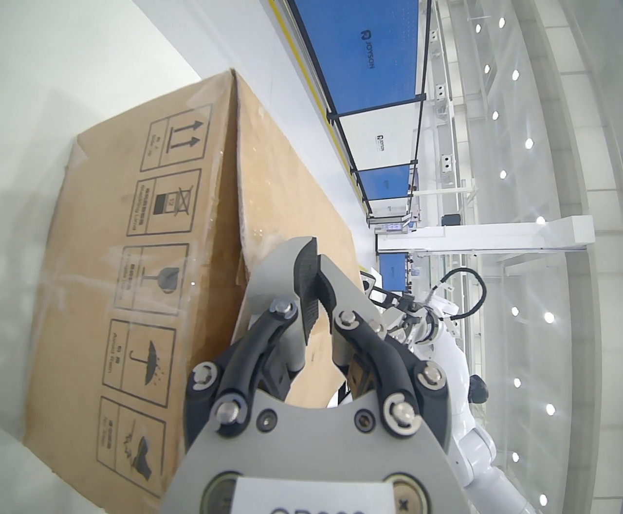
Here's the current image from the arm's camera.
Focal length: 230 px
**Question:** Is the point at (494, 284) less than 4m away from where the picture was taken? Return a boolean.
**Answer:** false

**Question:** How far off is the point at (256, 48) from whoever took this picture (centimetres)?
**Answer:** It's 141.7cm away.

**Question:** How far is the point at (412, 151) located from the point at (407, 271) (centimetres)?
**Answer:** Around 479.4cm, point to point.

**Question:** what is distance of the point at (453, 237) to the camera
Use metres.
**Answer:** The camera is 6.907m from the point at (453, 237).

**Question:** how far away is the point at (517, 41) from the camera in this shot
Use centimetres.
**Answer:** Close to 650.8cm.

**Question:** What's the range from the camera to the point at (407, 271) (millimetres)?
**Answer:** 7482mm, roughly.

